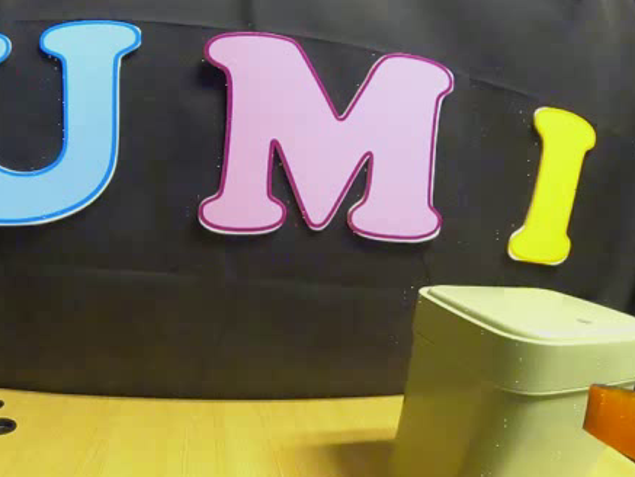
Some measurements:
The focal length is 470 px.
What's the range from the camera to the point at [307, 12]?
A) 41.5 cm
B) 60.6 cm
B
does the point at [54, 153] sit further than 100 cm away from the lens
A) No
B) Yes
A
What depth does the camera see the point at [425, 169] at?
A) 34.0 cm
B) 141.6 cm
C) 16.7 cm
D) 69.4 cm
D
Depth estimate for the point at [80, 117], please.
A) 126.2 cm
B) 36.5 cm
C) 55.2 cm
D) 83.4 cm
C
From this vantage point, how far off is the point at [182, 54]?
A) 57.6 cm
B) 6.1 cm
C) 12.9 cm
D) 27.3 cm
A
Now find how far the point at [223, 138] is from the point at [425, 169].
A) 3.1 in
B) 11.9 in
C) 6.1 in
B
